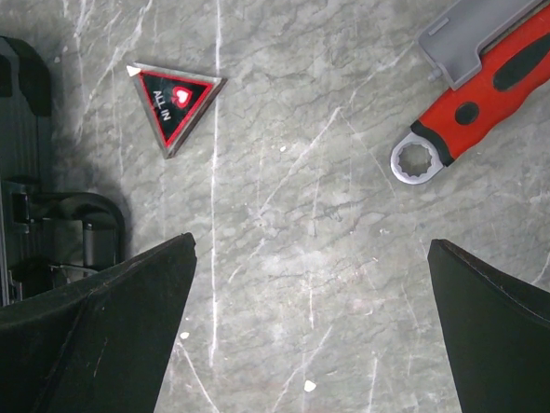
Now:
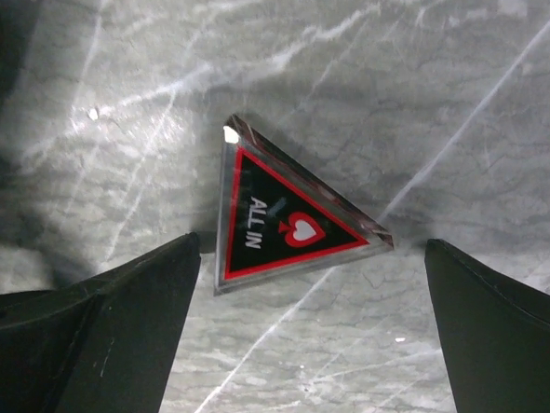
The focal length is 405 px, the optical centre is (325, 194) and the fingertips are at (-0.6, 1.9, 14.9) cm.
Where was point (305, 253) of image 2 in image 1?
[190, 108]
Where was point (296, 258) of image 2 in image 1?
[189, 114]
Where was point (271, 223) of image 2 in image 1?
[167, 100]
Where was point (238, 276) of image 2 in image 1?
[172, 141]
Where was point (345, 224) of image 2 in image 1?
[198, 81]
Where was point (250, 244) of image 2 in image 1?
[166, 118]
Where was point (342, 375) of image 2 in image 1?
[272, 198]
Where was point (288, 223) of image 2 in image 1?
[174, 95]
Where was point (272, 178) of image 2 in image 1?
[156, 76]
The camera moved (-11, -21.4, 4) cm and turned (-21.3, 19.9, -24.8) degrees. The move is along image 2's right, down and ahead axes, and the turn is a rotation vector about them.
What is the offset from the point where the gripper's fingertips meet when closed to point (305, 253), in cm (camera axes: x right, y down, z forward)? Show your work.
In image 1: (190, 108)
Lens distortion: small
Corrected for the turn = (190, 108) rotated by (21.3, -19.9, 24.8) degrees = (71, -226)
Shift in y = -226 - 253 = -479 px
Pixels from centre = -226 - 194 = -420 px
Depth = (focal length * move down - pixels from centre * move ahead) / shift = (405 * (-21.4) - (-420) * 4) / (-479) = (-8667 - (-1680)) / (-479) = -6987 / (-479) = 14.6 cm
Right of the camera = (x - centre x) * depth / focal length = (305 - 325) * 14.6 / 405 = -0.7 cm
Down from the camera = (y - centre y) * depth / focal length = (253 - 194) * 14.6 / 405 = 2.1 cm
Offset = (right, down, depth) - fingertips = (-0.7, 2.1, 14.6) - (-0.6, 1.9, 14.9) = (-0.1, 0.2, -0.3) cm
Between the fingers? yes
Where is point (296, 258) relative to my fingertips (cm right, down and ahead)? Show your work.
In image 1: (189, 114)
Lens distortion: small
Corrected for the turn = (189, 114) rotated by (21.3, -19.9, 24.8) degrees = (66, -217)
Shift in y = -217 - 258 = -475 px
Pixels from centre = -217 - 194 = -411 px
Depth = (focal length * move down - pixels from centre * move ahead) / shift = (405 * (-21.4) - (-411) * 4) / (-475) = (-8667 - (-1644)) / (-475) = -7023 / (-475) = 14.8 cm
Right of the camera = (x - centre x) * depth / focal length = (296 - 325) * 14.8 / 405 = -1.1 cm
Down from the camera = (y - centre y) * depth / focal length = (258 - 194) * 14.8 / 405 = 2.3 cm
Offset = (right, down, depth) - fingertips = (-1.1, 2.3, 14.8) - (-0.6, 1.9, 14.9) = (-0.5, 0.4, -0.1) cm
Between the fingers? yes
